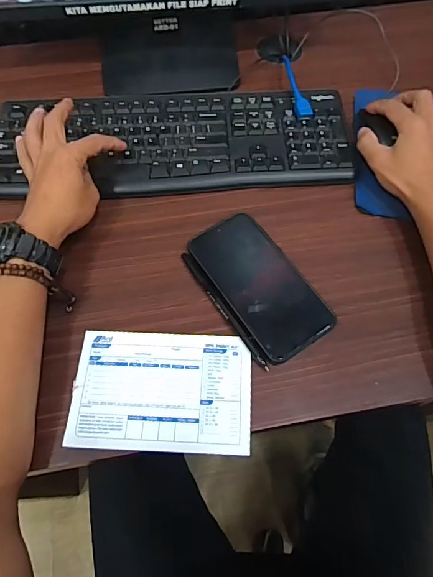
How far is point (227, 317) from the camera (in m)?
0.395
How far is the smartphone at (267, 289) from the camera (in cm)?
40.8
